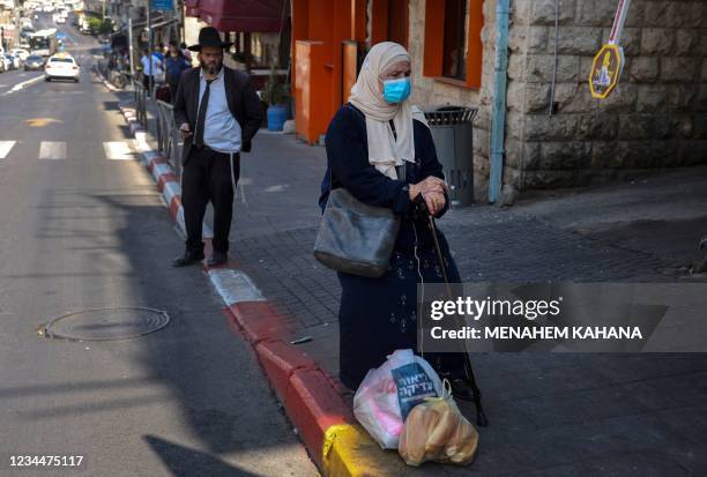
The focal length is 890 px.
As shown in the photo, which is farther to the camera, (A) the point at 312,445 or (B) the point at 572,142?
(B) the point at 572,142

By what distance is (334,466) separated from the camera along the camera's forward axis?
406 cm

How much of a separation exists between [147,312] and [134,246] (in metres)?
2.50

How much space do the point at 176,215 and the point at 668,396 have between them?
23.9ft

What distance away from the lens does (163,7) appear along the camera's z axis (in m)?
28.5

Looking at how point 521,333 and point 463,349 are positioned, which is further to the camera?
point 521,333

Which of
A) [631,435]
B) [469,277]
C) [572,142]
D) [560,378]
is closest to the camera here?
[631,435]

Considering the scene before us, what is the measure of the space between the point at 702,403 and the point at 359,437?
173 cm

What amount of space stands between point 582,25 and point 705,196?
2.24 meters

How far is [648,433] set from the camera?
13.4 ft

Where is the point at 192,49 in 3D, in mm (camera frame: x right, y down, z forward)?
(-1529, -1797, 8430)

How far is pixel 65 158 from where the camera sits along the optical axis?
1652 cm

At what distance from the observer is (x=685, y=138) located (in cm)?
1038

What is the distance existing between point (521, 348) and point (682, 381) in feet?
3.23

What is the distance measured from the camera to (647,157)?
10258 mm

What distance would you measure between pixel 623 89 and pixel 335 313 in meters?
5.28

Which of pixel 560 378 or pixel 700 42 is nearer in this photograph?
pixel 560 378

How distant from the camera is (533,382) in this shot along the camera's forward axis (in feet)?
15.7

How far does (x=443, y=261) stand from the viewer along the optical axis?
14.1 feet

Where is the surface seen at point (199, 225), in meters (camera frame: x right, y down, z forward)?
(-1.43, -0.12, 8.23)

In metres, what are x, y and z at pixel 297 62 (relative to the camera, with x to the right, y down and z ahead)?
(-1.16, -3.62, 18.33)

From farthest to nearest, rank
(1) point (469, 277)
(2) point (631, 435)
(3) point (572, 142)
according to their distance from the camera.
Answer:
(3) point (572, 142) > (1) point (469, 277) > (2) point (631, 435)

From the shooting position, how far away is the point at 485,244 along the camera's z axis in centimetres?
797
